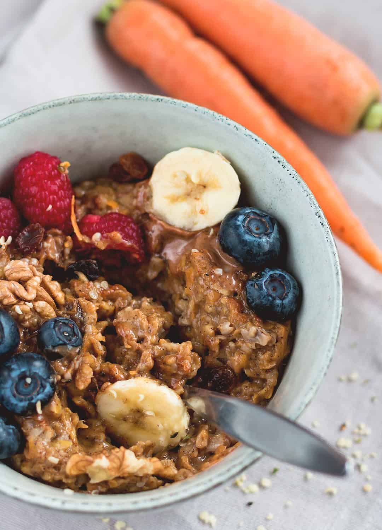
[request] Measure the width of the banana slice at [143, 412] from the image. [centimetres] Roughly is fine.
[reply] 3
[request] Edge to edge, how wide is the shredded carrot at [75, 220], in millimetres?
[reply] 2
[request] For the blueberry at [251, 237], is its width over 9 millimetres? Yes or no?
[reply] yes
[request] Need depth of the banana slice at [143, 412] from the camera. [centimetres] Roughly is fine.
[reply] 28
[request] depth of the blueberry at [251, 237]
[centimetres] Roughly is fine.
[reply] 28
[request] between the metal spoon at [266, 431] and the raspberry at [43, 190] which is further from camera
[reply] raspberry
